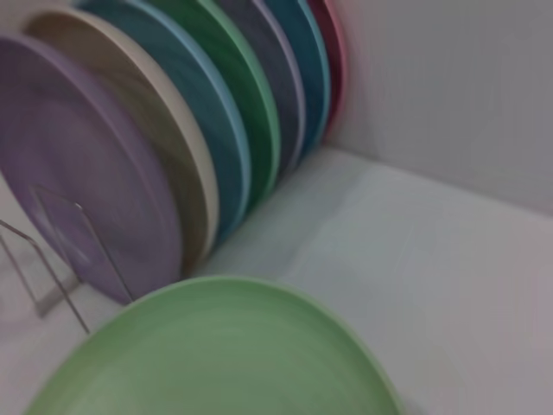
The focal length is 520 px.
Question: How far off is the point at (302, 130) from the plate at (215, 354)? A rough figure will do.
Answer: 196 mm.

Question: Where along the depth axis is the plate at (215, 354), counting from the camera? A rough figure will do.
Answer: 288 mm.

Question: please estimate depth for the point at (495, 45)
A rough figure will do.
Answer: 363 mm.

Question: Please tell me whether the point at (213, 79) or the point at (5, 320) is farther from the camera.
Answer: The point at (5, 320).

Question: quick q: the point at (258, 180) farther from cam than the point at (179, 58)?
Answer: Yes.

Question: For the log: distance between the point at (213, 79) and the point at (258, 180)? A rough figure will do.
Answer: 98 mm.

Question: I'd like to know which is nearer the camera: the point at (204, 362) or the point at (302, 130).
Answer: The point at (204, 362).

Question: From the point at (5, 320), how far is the point at (495, 45)? A rough figure will do.
Answer: 428 mm.

